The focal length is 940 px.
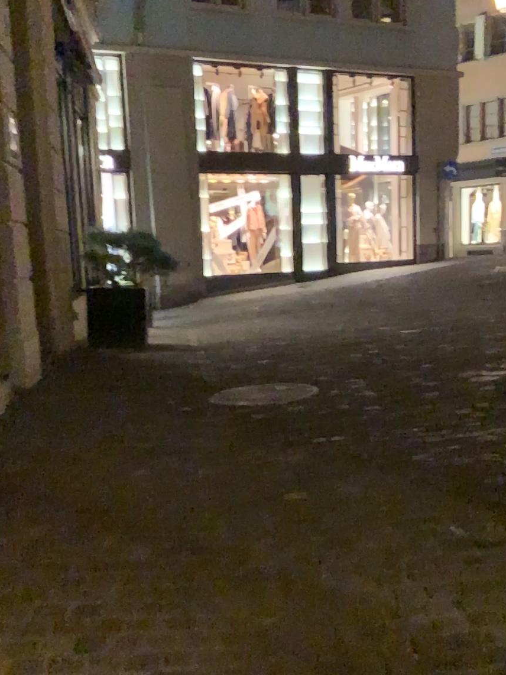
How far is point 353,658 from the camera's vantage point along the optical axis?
258cm

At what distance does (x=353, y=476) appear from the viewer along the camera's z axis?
402 centimetres

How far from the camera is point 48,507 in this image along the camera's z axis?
3742 millimetres

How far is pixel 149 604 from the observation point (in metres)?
2.92

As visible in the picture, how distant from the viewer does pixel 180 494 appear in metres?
3.90

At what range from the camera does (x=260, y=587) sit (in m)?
3.02

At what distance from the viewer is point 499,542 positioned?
3.25 metres

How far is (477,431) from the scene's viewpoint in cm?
446
